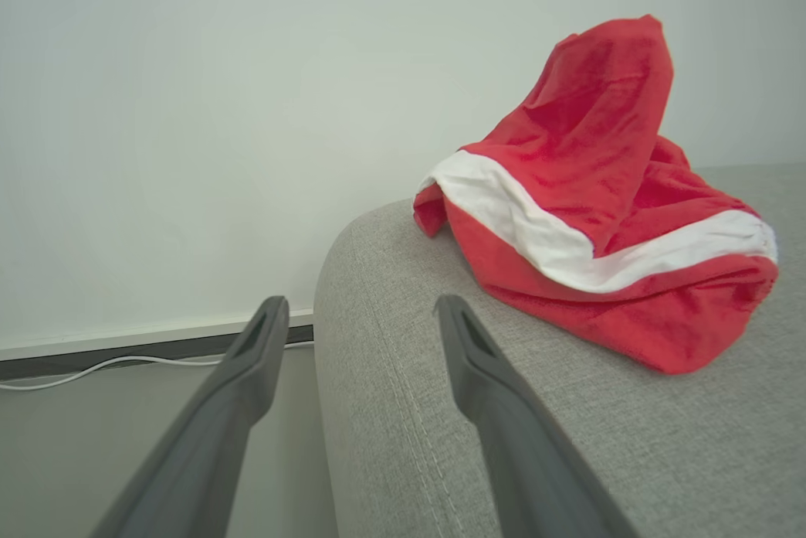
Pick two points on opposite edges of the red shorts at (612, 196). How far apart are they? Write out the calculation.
Actual size ≈ 17.5 cm
Opposite edges: (519, 105), (745, 328)
Size in the image = √((745 - 519)² + (328 - 105)²) = 317 px
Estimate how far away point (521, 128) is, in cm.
24.9
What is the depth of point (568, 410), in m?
0.163
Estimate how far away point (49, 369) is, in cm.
59.8
